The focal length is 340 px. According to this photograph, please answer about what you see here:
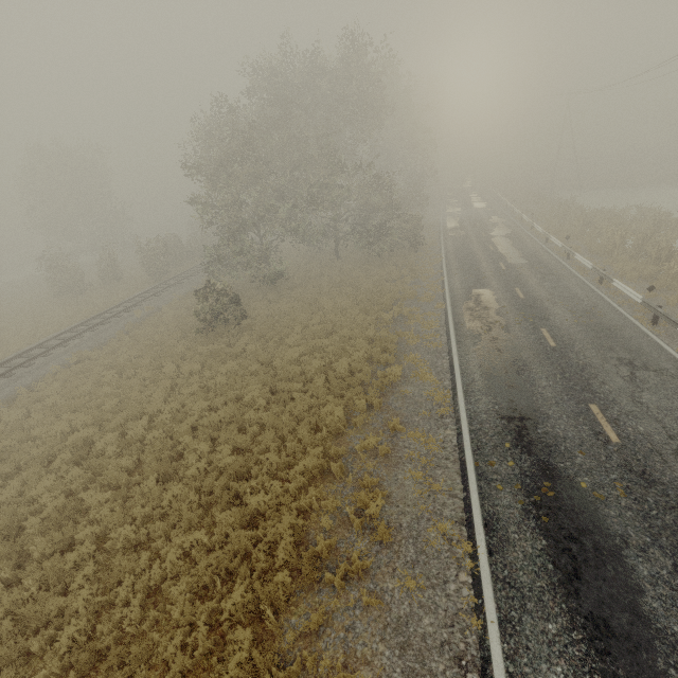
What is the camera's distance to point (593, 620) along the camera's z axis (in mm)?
5664

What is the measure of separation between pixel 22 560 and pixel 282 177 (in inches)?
766

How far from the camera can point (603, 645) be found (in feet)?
17.6

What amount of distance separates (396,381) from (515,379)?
4.06 meters

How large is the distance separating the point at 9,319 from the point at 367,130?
104 feet

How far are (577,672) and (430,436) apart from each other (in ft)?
18.1

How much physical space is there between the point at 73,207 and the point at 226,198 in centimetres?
2826

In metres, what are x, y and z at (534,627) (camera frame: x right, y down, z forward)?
(3.30, 4.87, 5.72)

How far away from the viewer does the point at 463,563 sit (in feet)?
22.7

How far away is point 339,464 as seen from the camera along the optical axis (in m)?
9.41

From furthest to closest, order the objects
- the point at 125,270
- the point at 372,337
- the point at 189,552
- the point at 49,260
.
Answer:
the point at 125,270, the point at 49,260, the point at 372,337, the point at 189,552

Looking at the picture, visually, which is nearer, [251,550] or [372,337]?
[251,550]

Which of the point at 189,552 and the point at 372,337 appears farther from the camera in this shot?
the point at 372,337

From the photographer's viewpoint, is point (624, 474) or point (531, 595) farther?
point (624, 474)

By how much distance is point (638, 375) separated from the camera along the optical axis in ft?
35.9

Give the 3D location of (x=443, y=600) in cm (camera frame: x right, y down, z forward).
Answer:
(198, 495, 642)

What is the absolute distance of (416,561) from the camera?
7094 millimetres

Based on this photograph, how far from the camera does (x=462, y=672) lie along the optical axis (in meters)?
5.49

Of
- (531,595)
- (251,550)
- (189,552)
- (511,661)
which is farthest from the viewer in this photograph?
(189,552)

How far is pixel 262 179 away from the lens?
20.9 meters

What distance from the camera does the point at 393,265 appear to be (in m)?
27.5
